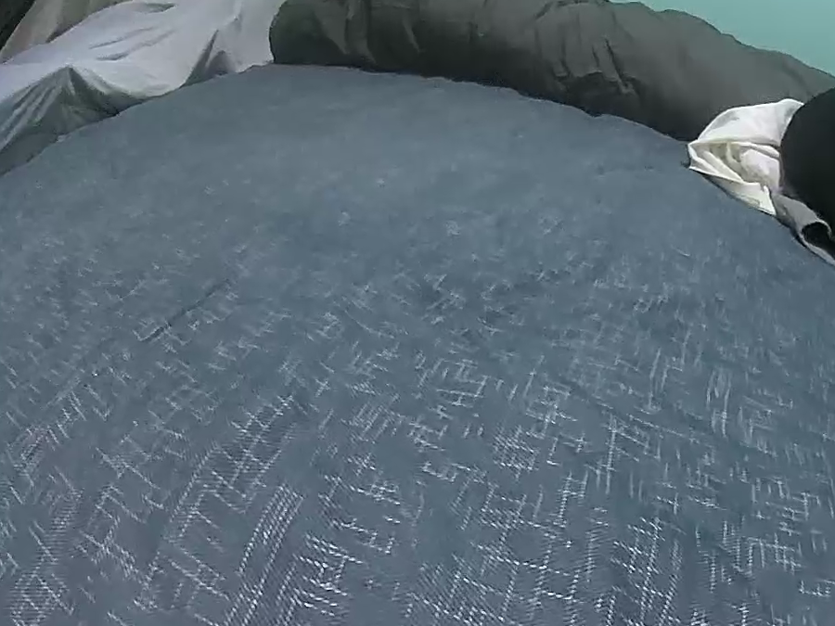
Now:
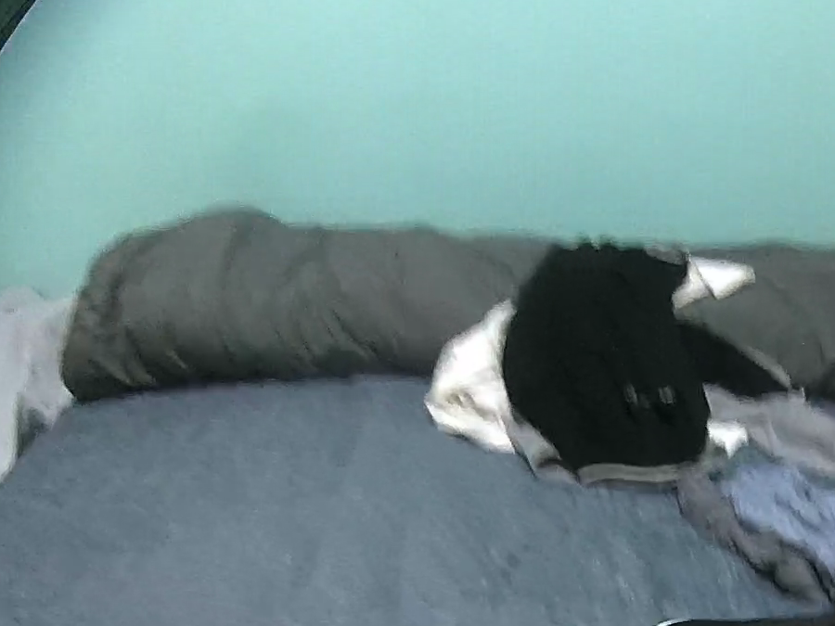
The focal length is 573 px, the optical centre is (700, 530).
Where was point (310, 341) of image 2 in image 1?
[570, 60]
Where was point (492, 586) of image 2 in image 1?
[750, 283]
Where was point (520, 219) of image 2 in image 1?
[807, 60]
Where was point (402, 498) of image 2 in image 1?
[646, 191]
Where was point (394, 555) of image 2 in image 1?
[630, 218]
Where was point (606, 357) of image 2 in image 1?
out of view
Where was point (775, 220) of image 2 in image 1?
out of view
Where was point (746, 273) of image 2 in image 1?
out of view
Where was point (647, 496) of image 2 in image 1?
out of view
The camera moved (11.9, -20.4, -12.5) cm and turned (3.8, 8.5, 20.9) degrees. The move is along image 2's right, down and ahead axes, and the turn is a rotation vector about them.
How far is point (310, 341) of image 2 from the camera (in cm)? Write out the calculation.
Match in image 1: (570, 60)
Lens distortion: too large to triangulate
Estimated depth ≈ 69.9 cm
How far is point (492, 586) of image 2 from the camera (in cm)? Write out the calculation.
Match in image 1: (750, 283)
Lens distortion: too large to triangulate
Estimated depth ≈ 53.4 cm
